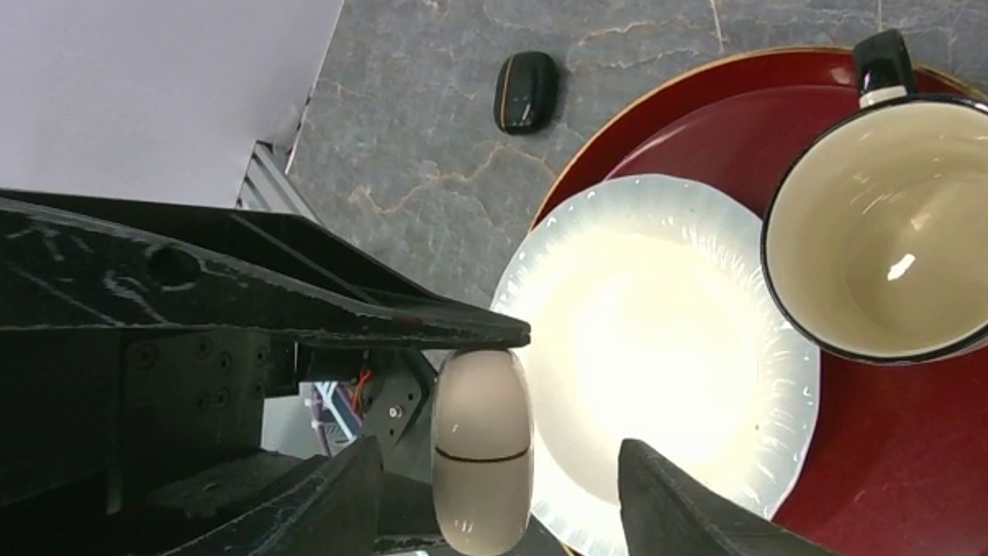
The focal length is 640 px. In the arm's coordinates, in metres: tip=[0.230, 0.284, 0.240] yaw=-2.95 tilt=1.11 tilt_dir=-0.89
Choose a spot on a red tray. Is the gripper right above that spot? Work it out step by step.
Red tray: pixel (916, 484)
Going straight down, the gripper lands at: (499, 453)
Error right in the picture ~ 0.042 m
Error up in the picture ~ -0.029 m
Picture right, in the arm's axes = (cos(yaw), sin(yaw)) = (cos(-2.95), sin(-2.95)) = (-0.982, -0.190)
Picture up, in the arm's axes = (-sin(yaw), cos(yaw)) = (0.190, -0.982)
Move = error right * picture right + error up * picture up = 0.042 * (-0.982, -0.190) + (-0.029) * (0.190, -0.982) = (-0.047, 0.020) m
Target = tip + move = (0.230, 0.284) + (-0.047, 0.020) = (0.183, 0.304) m
Length of the move = sqrt((-0.047)**2 + 0.020**2) = 0.051 m
Lined up (within 0.02 m)? 0.051 >= 0.02, so no
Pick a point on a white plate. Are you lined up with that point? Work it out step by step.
White plate: pixel (666, 346)
Going straight down, the gripper lands at: (499, 453)
Error right in the picture ~ -0.073 m, ignoring height (the point only appears right of the landing spot because of the viewpoint)
Error up in the picture ~ 0.039 m
Picture right, in the arm's axes = (cos(yaw), sin(yaw)) = (cos(-2.95), sin(-2.95)) = (-0.982, -0.190)
Picture up, in the arm's axes = (-sin(yaw), cos(yaw)) = (0.190, -0.982)
Move = error right * picture right + error up * picture up = -0.073 * (-0.982, -0.190) + 0.039 * (0.190, -0.982) = (0.079, -0.024) m
Target = tip + move = (0.230, 0.284) + (0.079, -0.024) = (0.309, 0.260) m
Length of the move = sqrt(0.079**2 + (-0.024)**2) = 0.083 m
Lined up (within 0.02 m)? 0.083 >= 0.02, so no
